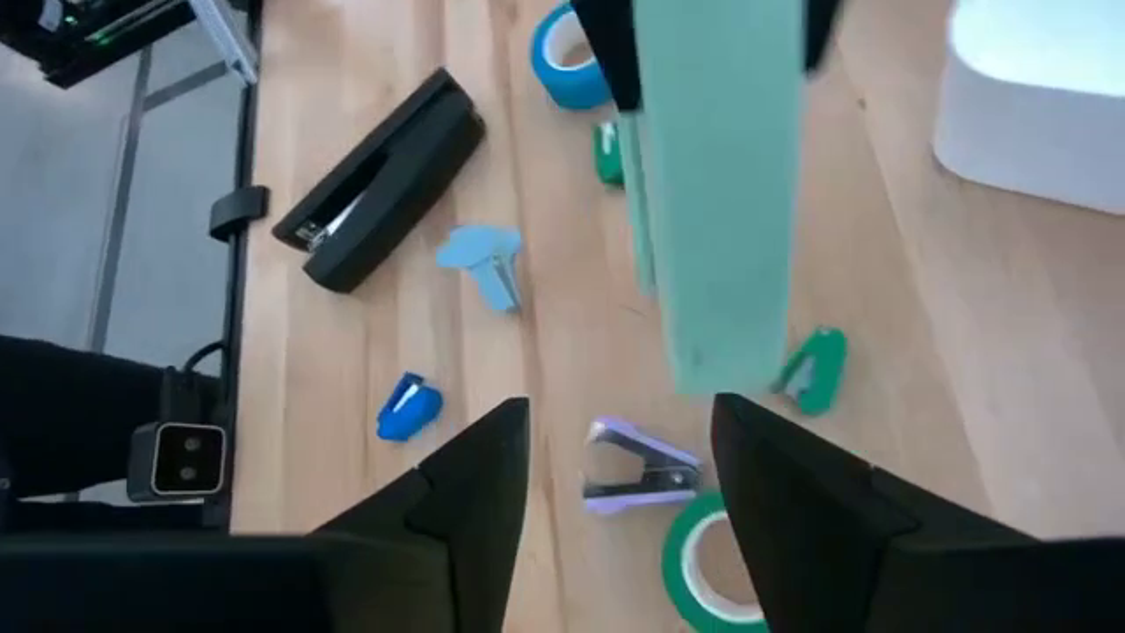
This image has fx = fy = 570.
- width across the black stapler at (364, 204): 5.8 cm.
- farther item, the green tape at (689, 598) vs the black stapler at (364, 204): The black stapler.
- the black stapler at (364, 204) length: 14.5 cm.
